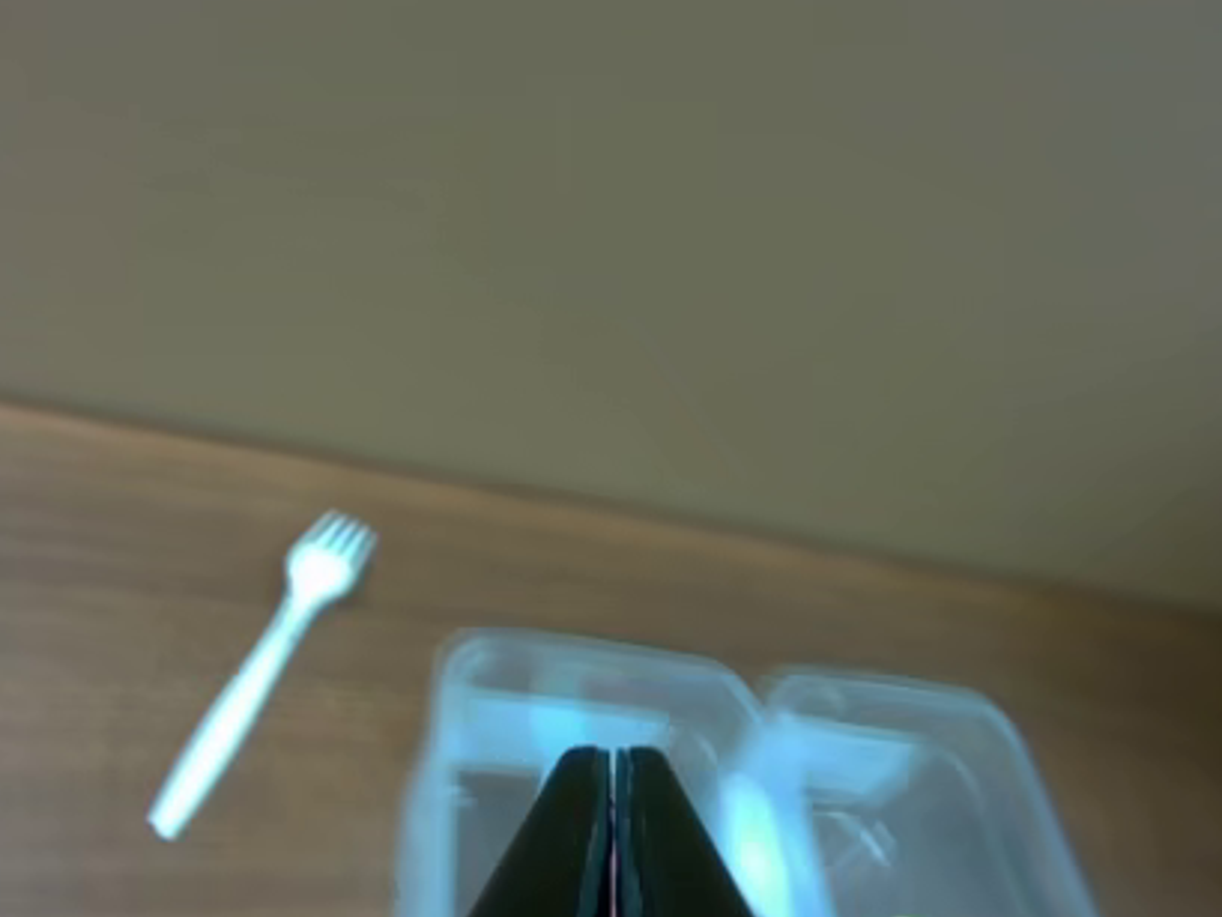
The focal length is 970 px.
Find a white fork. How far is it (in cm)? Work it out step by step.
Position in the image: (327, 563)
Edges: (150, 814), (354, 520)
Apparent span = sqrt((354 - 150)^2 + (814 - 520)^2) = 358 px
Physical span: about 16.8 cm
Depth = focal length * physical span / apparent span = 970 * 16.8 / 358 = 45.5 cm
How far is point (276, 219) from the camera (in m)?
0.419
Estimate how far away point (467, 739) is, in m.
0.407
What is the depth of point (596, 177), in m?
0.419
